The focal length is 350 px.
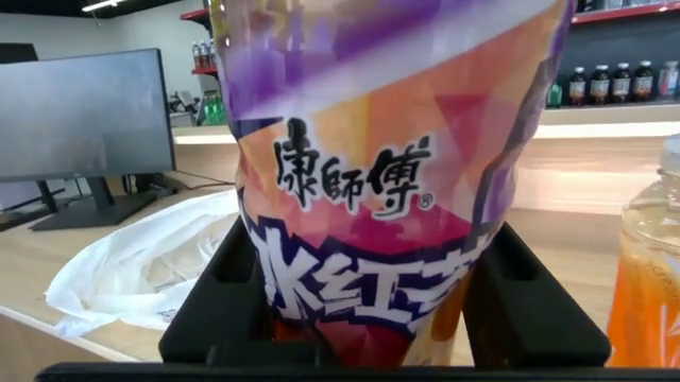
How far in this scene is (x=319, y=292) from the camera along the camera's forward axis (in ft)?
0.235

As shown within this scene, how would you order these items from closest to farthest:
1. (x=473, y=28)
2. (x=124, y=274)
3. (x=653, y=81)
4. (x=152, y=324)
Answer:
1. (x=473, y=28)
2. (x=152, y=324)
3. (x=124, y=274)
4. (x=653, y=81)

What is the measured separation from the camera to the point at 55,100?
84.2 centimetres

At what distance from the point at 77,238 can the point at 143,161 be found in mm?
222

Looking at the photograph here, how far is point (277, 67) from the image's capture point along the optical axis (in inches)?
2.09

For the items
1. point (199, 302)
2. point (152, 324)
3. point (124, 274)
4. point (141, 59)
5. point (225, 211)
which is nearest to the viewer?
point (199, 302)

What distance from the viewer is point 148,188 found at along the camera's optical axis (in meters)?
1.022

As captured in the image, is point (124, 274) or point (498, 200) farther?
point (124, 274)

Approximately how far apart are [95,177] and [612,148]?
43.76 inches

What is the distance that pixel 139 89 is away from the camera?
31.79 inches

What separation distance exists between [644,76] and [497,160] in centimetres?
219.7

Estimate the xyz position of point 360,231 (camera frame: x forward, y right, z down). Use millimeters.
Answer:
(64, 4, 7)

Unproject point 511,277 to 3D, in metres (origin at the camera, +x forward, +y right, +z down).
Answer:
(0.086, 0.043, 0.021)

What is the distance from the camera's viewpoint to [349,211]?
0.062 metres

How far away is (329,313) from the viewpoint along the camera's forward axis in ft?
0.243

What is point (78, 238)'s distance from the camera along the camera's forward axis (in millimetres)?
778

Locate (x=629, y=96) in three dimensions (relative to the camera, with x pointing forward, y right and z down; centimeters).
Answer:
(169.6, 144.8, -48.4)

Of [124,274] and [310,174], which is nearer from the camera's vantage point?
[310,174]

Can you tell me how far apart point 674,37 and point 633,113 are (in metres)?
1.816

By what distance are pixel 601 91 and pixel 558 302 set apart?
2152 mm

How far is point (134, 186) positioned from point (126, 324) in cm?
67.9

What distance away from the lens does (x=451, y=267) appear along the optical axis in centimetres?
7.1

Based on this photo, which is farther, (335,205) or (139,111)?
(139,111)
